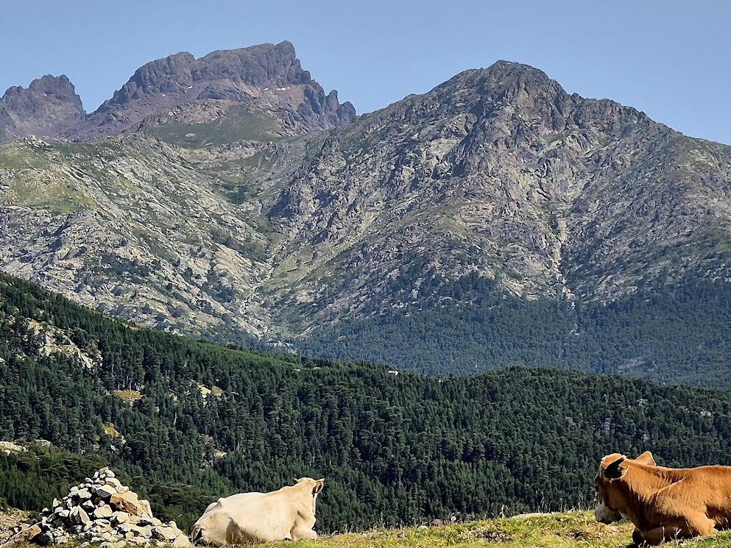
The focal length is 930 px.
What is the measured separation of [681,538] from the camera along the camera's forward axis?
59.1ft

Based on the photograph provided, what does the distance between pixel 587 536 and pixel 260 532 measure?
35.9ft

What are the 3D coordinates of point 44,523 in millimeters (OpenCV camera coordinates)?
(-12127, 9658, 36716)

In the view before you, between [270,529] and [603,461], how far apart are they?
11.5m

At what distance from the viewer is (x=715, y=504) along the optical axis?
18.5m

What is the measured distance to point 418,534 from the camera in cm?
2655

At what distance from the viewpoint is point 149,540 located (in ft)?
115

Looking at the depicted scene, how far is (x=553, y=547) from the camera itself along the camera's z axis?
2120 centimetres

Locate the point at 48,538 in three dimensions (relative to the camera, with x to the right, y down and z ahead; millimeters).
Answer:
(-11652, 9931, 35630)

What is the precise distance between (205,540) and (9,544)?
11.3 m

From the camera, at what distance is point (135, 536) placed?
3511 cm

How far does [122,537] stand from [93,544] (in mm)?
1064

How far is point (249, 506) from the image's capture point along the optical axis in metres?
29.7

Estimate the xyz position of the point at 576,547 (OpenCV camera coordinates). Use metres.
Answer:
(4.88, 6.39, 20.77)

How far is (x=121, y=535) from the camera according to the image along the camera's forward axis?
34.8m

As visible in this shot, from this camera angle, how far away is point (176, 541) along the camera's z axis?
34.9 meters
